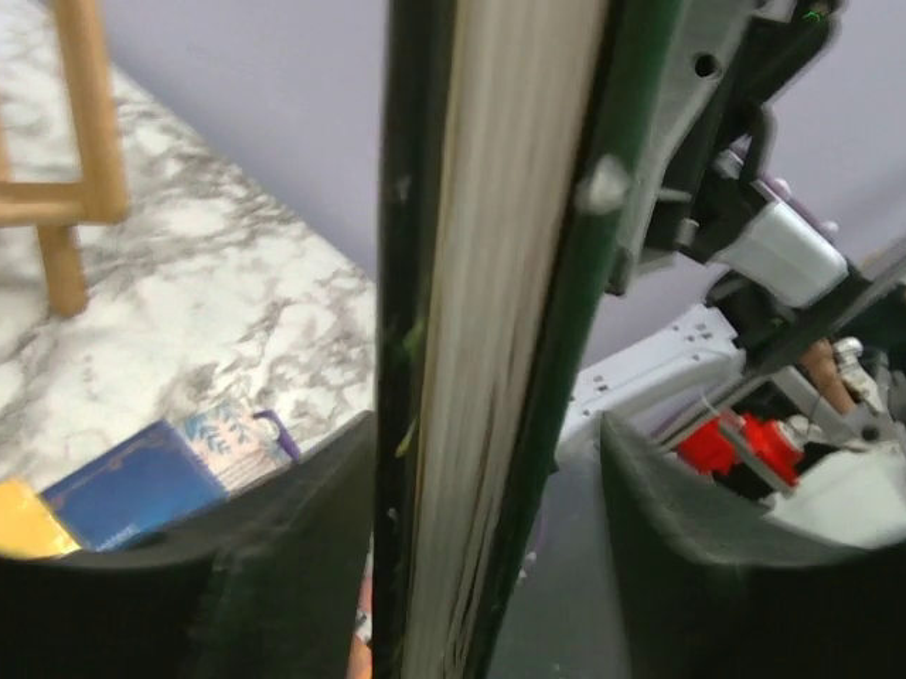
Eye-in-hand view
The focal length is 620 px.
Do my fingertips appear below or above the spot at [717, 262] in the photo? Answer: below
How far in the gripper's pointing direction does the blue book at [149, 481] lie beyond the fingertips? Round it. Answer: about 9 centimeters
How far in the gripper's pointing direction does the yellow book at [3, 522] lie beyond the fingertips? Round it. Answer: about 5 centimeters
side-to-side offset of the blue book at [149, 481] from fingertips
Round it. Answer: left by 21 centimeters
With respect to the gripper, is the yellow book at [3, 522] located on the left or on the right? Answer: left
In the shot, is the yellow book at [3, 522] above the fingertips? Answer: no
